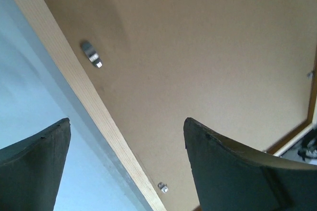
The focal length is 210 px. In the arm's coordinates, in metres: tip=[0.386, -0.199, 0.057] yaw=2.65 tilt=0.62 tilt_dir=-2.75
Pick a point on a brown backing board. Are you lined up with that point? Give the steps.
Brown backing board: at (211, 53)
Where the gripper would land, going straight down: (109, 104)
Error right in the picture ≈ 0.113 m
Error up in the picture ≈ 0.033 m
Picture right, in the arm's axes = (cos(yaw), sin(yaw)) = (cos(2.65), sin(2.65)) = (-0.882, 0.472)
Picture up, in the arm's axes = (-sin(yaw), cos(yaw)) = (-0.472, -0.882)
Move = error right × picture right + error up × picture up = 0.113 × (-0.882, 0.472) + 0.033 × (-0.472, -0.882) = (-0.115, 0.024) m
New position = tip + move = (0.386, -0.199) + (-0.115, 0.024) = (0.271, -0.175) m
Distance to move = √((-0.115)² + 0.024²) = 0.117 m
Lined up (within 0.02 m)? 0.117 ≥ 0.02, so no
